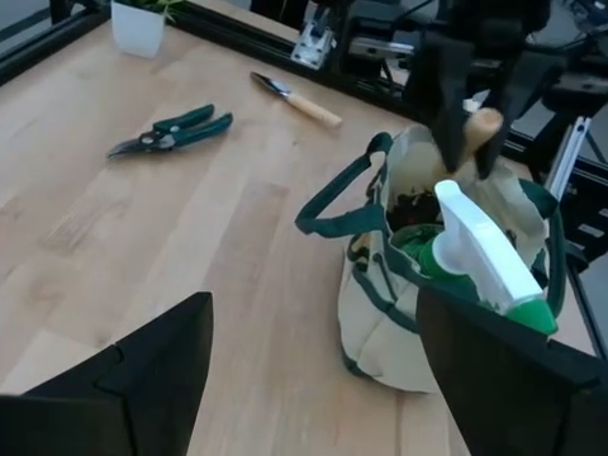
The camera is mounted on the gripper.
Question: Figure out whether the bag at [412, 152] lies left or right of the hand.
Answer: That's right.

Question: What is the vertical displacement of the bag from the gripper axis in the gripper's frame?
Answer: Should be 5 mm up.

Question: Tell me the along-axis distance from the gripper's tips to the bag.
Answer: Around 224 mm forward.

